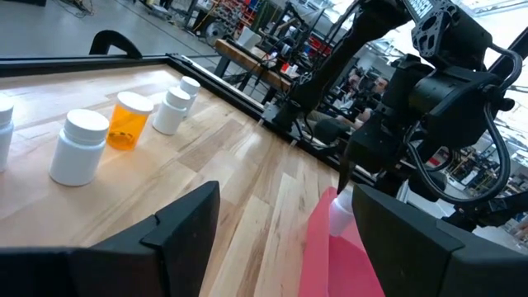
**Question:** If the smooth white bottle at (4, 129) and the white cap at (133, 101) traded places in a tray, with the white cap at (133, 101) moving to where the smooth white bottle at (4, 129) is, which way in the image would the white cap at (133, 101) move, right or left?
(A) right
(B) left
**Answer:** B

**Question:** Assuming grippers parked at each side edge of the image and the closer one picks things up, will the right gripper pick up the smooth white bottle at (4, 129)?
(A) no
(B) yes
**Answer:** A

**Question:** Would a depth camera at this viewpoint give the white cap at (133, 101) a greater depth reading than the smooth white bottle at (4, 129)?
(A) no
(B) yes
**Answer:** B

